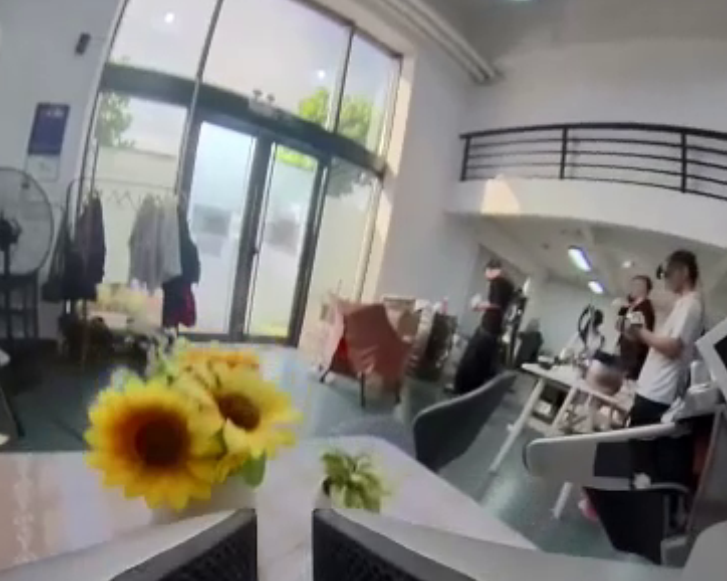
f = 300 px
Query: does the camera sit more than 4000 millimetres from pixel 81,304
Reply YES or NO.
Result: NO.
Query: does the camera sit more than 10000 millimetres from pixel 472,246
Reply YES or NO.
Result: NO.
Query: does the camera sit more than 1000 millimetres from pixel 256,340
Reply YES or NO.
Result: YES.
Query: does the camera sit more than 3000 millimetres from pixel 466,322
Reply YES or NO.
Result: YES.
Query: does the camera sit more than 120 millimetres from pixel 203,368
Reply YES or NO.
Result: YES.
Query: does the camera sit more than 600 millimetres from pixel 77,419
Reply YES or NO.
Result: YES.
